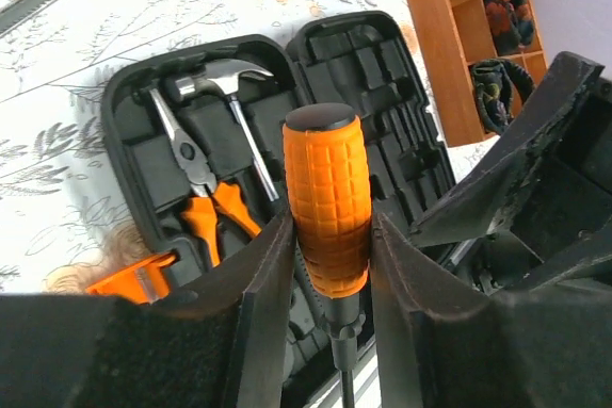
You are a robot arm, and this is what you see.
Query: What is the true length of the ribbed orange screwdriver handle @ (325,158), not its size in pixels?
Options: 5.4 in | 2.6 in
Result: 2.6 in
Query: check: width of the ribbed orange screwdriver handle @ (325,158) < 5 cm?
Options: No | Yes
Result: Yes
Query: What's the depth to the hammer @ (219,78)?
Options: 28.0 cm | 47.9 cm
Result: 28.0 cm
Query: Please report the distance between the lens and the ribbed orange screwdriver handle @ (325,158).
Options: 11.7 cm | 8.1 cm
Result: 11.7 cm
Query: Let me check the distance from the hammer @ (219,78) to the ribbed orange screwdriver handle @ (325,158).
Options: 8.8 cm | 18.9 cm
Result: 18.9 cm
